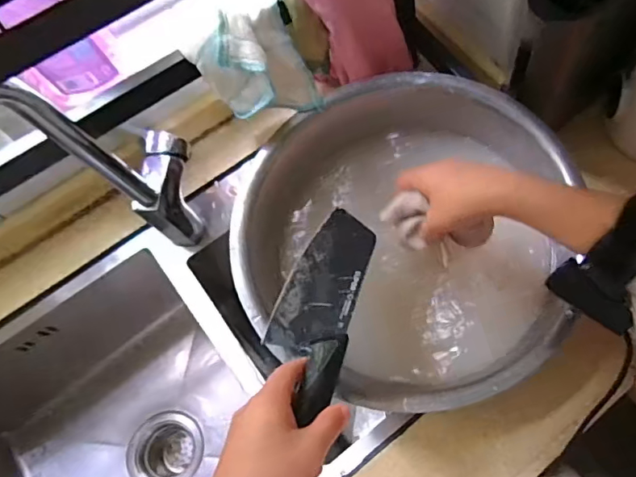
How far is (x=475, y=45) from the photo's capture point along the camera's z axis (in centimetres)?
62.8

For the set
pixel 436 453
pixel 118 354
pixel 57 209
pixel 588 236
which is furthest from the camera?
pixel 118 354

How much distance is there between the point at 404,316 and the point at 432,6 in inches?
16.79

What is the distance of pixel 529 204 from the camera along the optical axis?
37.0 cm

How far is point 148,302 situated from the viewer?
91.0 cm

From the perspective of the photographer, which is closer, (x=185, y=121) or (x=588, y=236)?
(x=588, y=236)

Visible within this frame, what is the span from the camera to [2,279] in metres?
0.716

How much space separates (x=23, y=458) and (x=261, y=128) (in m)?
0.596

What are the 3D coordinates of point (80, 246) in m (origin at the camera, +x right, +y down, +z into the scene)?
(-0.293, 0.012, 0.701)

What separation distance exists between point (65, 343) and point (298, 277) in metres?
0.616

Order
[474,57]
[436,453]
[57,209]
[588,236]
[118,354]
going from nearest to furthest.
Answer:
[588,236], [436,453], [474,57], [57,209], [118,354]

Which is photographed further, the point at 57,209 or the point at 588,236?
the point at 57,209

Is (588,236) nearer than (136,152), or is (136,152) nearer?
(588,236)

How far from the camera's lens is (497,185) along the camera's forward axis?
15.51 inches

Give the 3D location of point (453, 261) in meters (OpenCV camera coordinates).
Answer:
(0.150, 0.024, 0.512)

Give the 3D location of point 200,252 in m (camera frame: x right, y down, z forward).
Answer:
(-0.144, 0.019, 0.681)

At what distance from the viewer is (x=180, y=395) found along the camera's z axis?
2.647 ft

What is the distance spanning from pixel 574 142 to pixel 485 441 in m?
0.389

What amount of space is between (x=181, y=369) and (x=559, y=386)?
0.578 metres

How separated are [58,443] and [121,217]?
38.5cm

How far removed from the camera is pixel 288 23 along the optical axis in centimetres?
52.7

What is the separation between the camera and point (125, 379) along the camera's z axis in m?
0.855

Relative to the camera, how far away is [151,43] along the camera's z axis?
632 mm
